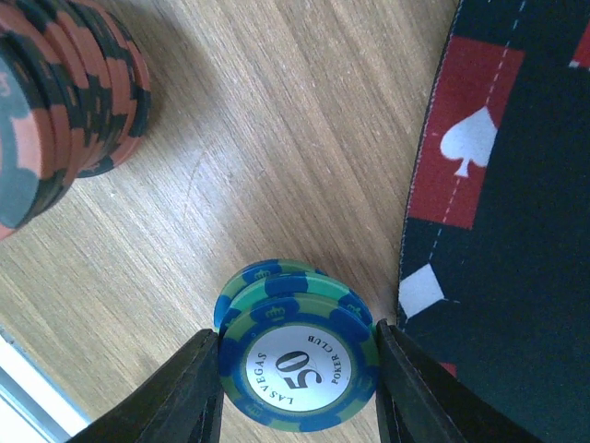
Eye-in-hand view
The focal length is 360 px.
If a robot cleared objects in order of distance from the camera, farthest first, would the red chips seen at (x=64, y=102) be cleared before the teal chips seen at (x=295, y=365)?
Answer: no
Would pulling the teal chips seen at (x=295, y=365) toward the red chips seen at (x=64, y=102) mean dragging it to the left in the image?
Answer: yes
Suppose the teal chips seen at (x=295, y=365) were placed in the red chips seen at (x=64, y=102)'s spot. Would it appear larger in the camera image than it does now?
Answer: yes
If the red chips seen at (x=64, y=102) and the teal chips seen at (x=295, y=365) were packed in a box in reverse order from how the photo shows them, which side would the teal chips seen at (x=295, y=365) be on, left or right?
Answer: left
